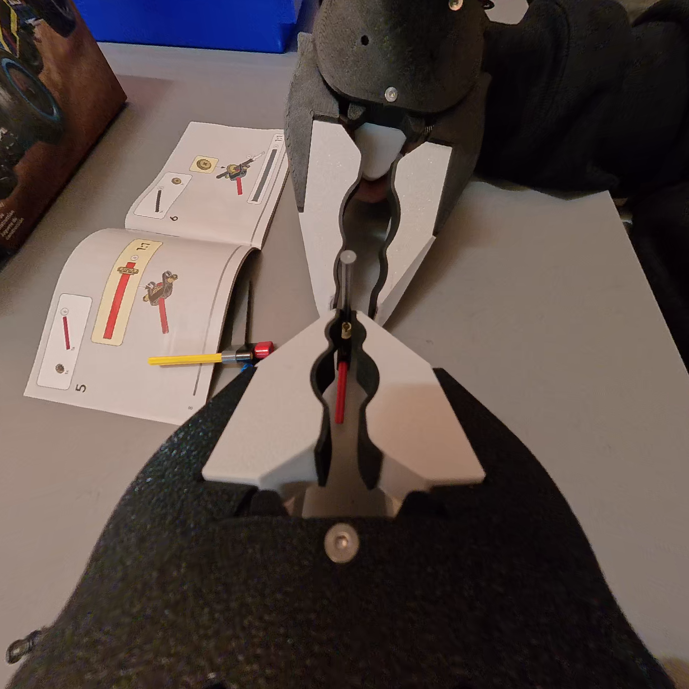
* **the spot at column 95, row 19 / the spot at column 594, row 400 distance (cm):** 57
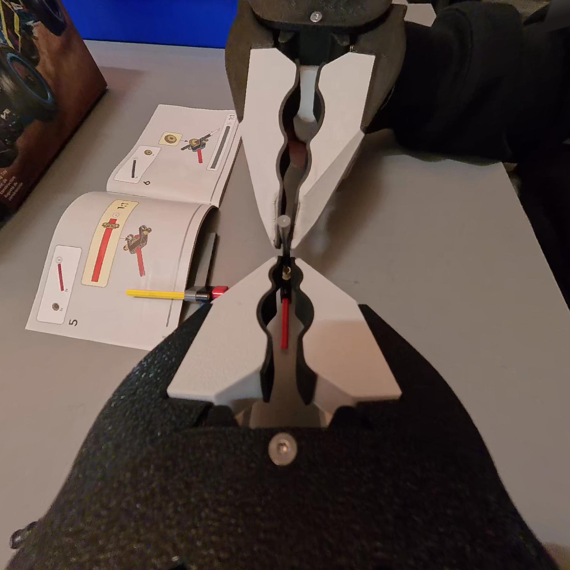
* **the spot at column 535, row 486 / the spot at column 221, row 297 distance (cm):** 20
